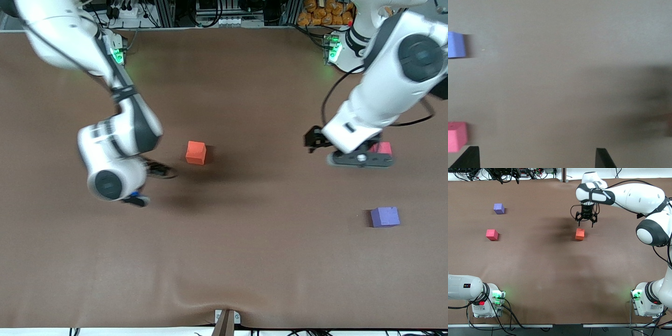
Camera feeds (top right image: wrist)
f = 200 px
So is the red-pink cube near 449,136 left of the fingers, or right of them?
left

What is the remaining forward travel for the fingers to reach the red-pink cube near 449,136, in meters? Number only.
0.320

